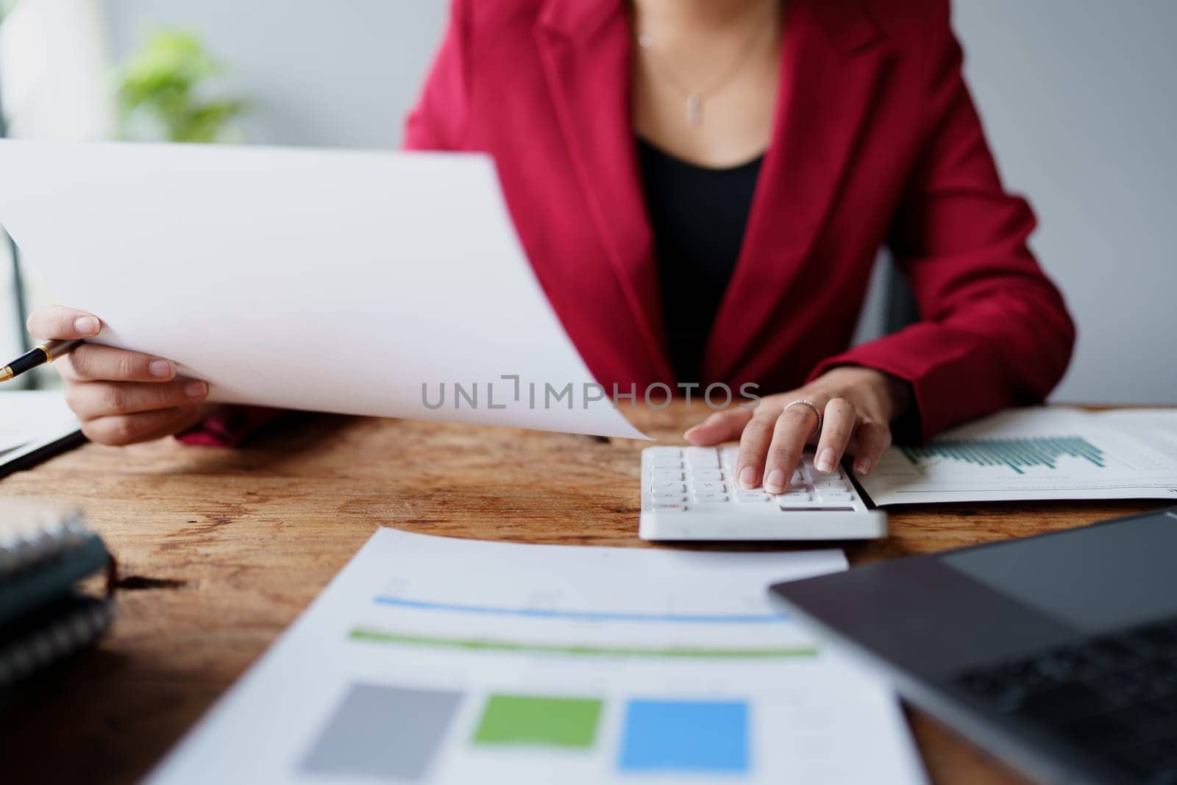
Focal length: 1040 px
For this image, determine the depth of the white calculator. (Unit: centimeters) Format: JSON

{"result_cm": 50.2}

the depth at point (82, 214), in centimeters? Format: JSON

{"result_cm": 50.9}

How far is the white calculator at (739, 511) located from point (82, 214), in centimeters? Format: JSON

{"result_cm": 35.3}

distance camera point (224, 265)
(Unit: centimeters) Format: JSON

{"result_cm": 50.0}

